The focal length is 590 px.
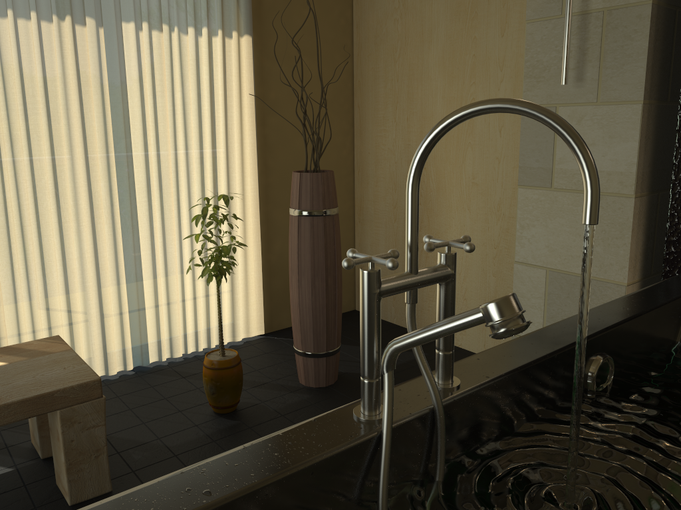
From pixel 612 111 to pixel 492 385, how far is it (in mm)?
1398

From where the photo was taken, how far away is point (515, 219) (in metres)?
2.76

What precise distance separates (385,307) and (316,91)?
133cm

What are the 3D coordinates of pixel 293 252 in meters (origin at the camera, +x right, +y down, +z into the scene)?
(-0.20, 0.03, 2.58)

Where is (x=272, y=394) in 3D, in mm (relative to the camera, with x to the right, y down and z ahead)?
(-303, 661, 2618)

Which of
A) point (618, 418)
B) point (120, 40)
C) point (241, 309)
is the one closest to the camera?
point (618, 418)

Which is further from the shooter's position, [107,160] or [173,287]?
[173,287]

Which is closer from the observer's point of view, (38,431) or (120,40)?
(38,431)

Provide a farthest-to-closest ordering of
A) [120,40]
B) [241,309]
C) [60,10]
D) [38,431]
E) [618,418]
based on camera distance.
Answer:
[241,309]
[120,40]
[60,10]
[38,431]
[618,418]

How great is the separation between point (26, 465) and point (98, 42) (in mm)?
1727

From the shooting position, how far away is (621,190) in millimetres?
2020

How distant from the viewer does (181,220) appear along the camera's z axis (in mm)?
2913

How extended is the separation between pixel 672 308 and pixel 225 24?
236cm

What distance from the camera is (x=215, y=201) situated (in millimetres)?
3016

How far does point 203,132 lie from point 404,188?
44.4 inches

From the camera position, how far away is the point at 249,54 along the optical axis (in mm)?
3015

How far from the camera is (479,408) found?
0.98m

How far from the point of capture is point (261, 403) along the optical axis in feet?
8.34

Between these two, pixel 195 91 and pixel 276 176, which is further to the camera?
pixel 276 176

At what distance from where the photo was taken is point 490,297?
115 inches

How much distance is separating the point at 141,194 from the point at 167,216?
0.16 m

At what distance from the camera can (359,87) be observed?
3471mm

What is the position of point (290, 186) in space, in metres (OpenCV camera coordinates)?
(-0.28, -0.34, 3.34)
